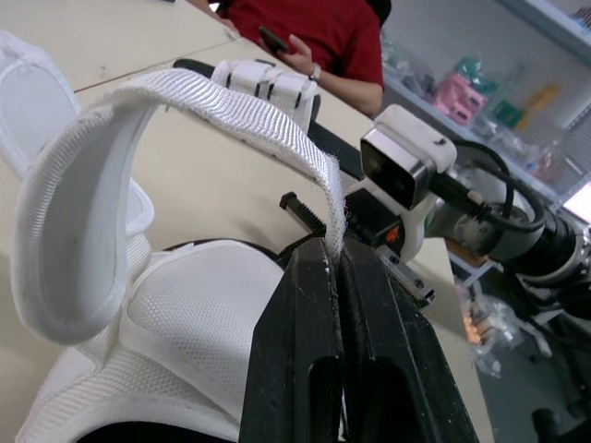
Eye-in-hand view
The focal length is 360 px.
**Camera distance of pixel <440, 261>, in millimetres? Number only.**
395

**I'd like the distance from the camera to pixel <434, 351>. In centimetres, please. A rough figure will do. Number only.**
6

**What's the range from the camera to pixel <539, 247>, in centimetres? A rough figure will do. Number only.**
30

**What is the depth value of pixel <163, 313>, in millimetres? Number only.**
118

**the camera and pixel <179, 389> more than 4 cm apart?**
Yes

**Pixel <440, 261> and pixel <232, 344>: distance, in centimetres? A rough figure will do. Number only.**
33

